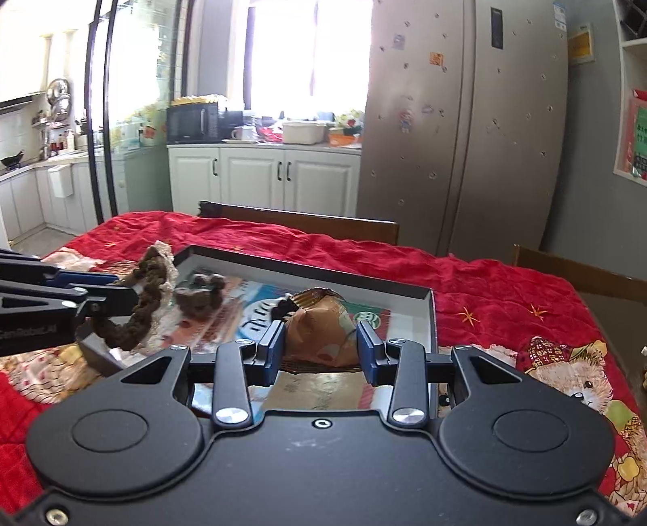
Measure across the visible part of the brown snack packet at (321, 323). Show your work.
True size ≈ 3.4 cm
Edges: (321, 293), (321, 364)
Size in the image = 364 - 293 = 71 px
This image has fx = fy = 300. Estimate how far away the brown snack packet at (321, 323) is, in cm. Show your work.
Depth = focal length · true size / size in the image = 300 · 3.4 / 71 = 14.4 cm
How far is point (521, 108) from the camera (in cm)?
94.0
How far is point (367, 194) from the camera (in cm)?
128.1
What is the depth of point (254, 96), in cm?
200.3
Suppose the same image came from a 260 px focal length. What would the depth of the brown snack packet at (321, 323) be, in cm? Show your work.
Depth = focal length · true size / size in the image = 260 · 3.4 / 71 = 12.5 cm
